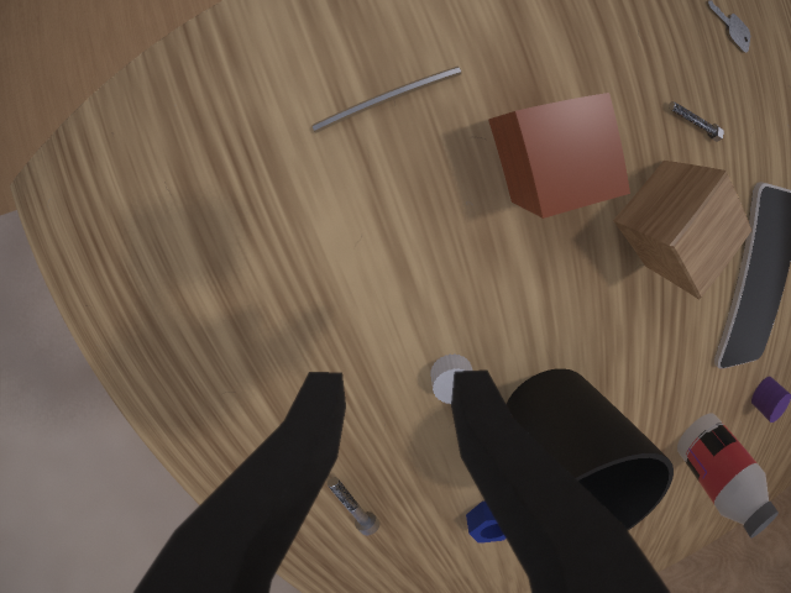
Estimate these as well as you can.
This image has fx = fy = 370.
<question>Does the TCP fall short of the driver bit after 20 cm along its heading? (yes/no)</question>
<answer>No.</answer>
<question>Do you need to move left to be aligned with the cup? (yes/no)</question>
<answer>No.</answer>
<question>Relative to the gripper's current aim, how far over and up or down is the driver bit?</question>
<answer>0.5 cm left, 8.1 cm up.</answer>
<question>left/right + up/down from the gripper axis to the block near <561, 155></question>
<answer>6.3 cm right, 5.9 cm up.</answer>
